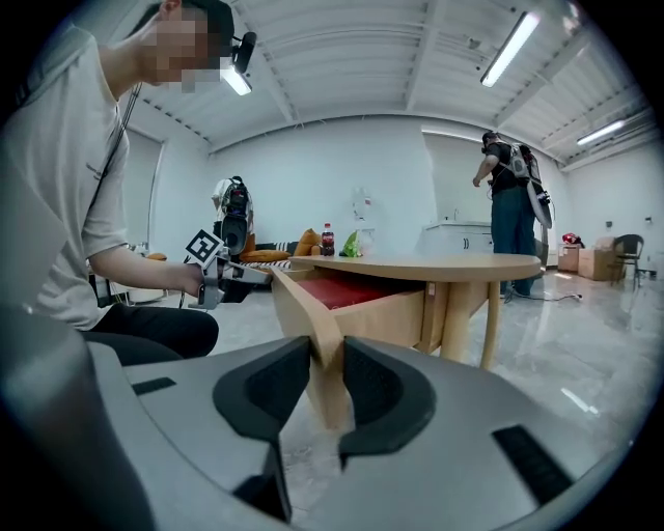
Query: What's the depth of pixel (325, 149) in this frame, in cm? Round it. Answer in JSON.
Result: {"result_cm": 220}
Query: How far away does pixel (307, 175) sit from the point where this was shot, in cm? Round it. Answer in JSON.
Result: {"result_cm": 226}
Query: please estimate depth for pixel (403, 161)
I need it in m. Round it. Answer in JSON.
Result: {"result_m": 2.03}
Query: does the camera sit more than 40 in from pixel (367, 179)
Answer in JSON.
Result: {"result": true}
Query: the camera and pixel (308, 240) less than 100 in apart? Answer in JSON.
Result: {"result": true}
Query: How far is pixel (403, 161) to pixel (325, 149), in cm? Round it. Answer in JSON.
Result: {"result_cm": 123}
